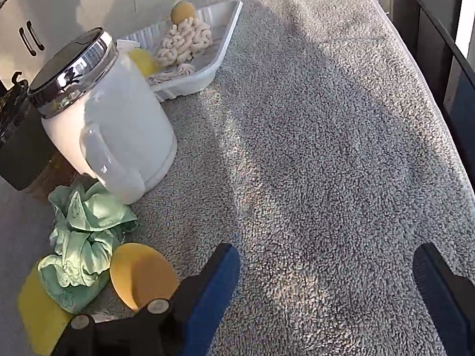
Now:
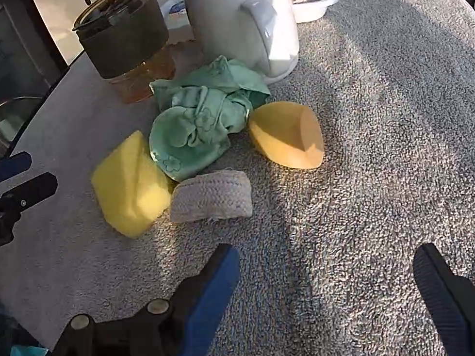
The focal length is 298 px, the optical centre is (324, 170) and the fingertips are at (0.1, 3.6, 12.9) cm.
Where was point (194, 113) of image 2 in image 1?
[61, 263]
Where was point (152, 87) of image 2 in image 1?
[51, 199]
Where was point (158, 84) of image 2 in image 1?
[56, 197]
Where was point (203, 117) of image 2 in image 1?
[68, 269]
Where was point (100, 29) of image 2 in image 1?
out of view
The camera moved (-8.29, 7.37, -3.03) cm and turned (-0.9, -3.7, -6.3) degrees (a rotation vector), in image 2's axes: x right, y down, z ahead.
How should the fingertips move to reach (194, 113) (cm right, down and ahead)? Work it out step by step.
In image 1: (61, 263)
Lens distortion: too large to triangulate
Depth ~ 17.0 cm
Right of the camera ~ -8.1 cm
Down from the camera ~ -3.6 cm
From the fingertips = (right, down, depth) - fingertips = (-8.1, -3.6, 17.0) - (0.1, 3.6, 12.9) = (-8.2, -7.2, 4.1) cm
Would closing now pinch that exact spot? no
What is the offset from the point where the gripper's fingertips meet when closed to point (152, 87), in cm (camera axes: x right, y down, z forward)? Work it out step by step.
In image 1: (51, 199)
Lens distortion: too large to triangulate
Depth ~ 23.0 cm
Right of the camera ~ -15.6 cm
Down from the camera ~ -7.6 cm
From the fingertips = (right, down, depth) - fingertips = (-15.6, -7.6, 23.0) - (0.1, 3.6, 12.9) = (-15.7, -11.2, 10.1) cm
Would closing now pinch that exact spot? no
